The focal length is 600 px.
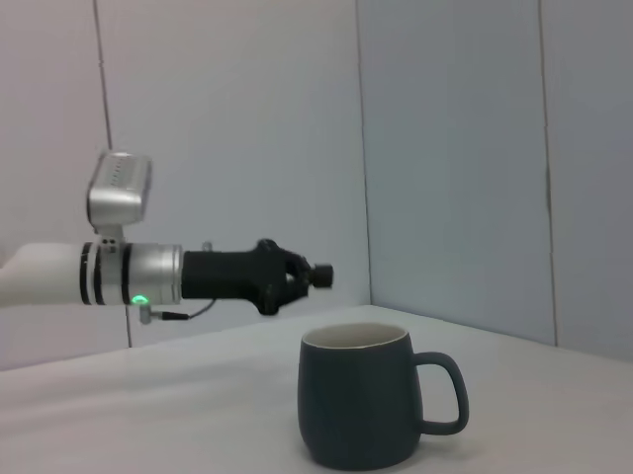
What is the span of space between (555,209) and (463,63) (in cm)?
23.4

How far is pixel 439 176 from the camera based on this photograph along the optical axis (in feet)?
2.818

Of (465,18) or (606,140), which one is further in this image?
(465,18)

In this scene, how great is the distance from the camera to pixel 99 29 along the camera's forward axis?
801 millimetres

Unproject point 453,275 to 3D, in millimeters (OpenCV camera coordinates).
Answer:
(186, 53, 858)

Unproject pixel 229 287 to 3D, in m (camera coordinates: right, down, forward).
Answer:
(-0.091, 0.048, 0.582)

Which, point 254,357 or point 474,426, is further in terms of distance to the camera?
point 254,357

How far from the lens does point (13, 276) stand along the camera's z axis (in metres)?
0.537

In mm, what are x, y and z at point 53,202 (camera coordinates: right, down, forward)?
(-353, -47, 793)

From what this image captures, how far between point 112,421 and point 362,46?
0.695 meters

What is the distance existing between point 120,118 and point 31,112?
109 mm

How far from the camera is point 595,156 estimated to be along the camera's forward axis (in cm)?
64.1

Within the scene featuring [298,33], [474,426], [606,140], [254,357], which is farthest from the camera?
[298,33]

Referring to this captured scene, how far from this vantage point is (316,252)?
1003 mm

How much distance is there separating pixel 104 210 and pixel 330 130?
1.748 feet

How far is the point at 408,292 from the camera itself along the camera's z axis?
0.958 m

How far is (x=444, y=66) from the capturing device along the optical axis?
822mm

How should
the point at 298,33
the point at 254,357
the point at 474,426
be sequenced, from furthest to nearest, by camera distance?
the point at 298,33, the point at 254,357, the point at 474,426

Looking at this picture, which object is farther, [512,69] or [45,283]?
[512,69]

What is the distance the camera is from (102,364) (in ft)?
2.538

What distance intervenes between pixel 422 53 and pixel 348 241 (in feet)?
1.107

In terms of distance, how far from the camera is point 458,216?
2.736 feet

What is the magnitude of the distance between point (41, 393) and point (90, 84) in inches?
15.72
